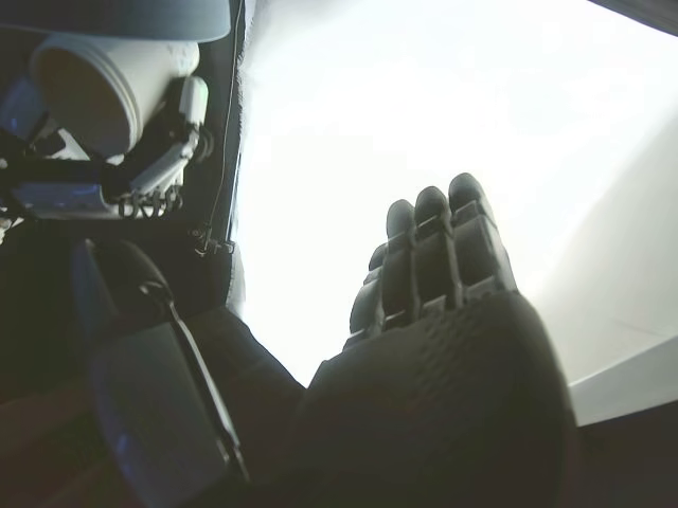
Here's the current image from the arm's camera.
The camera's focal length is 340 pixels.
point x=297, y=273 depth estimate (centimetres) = 49.9
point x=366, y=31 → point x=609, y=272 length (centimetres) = 28.5
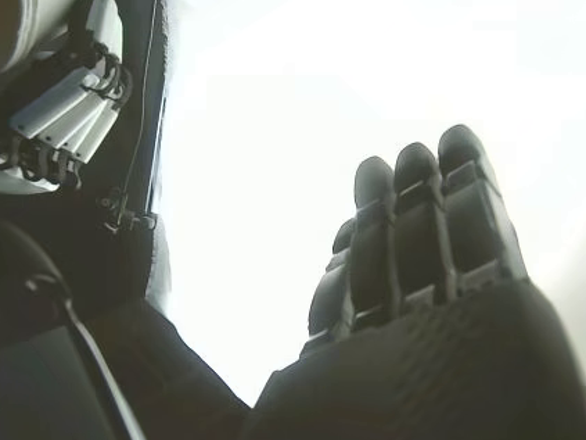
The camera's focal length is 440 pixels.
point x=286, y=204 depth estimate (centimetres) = 42.0
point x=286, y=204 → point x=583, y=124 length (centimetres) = 25.9
